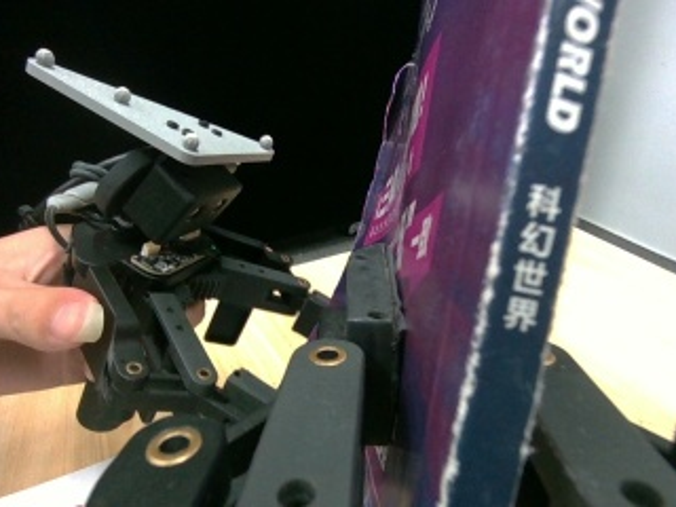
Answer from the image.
Looking through the camera, the point at (305, 210) is about 149.7 cm away.
Seen from the camera, the point at (641, 271) lies at a depth of 40.9 cm.
The vector from the point at (256, 74) to the point at (83, 138) has a length of 44.0 cm.
